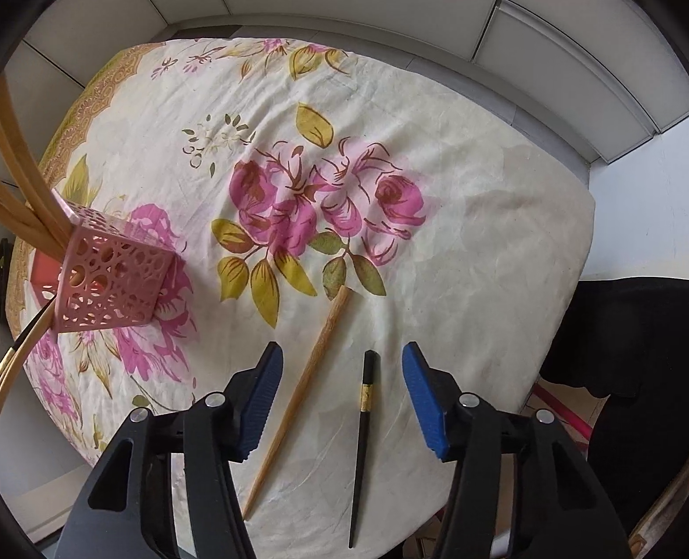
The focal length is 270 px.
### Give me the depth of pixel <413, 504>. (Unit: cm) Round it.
About 16 cm

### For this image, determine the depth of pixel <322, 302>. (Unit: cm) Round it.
About 17 cm

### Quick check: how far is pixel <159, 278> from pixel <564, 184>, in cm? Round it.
About 34 cm

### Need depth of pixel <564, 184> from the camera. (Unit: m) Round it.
About 0.16 m

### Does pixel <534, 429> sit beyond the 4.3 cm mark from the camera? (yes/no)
Yes

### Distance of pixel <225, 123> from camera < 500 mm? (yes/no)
Yes

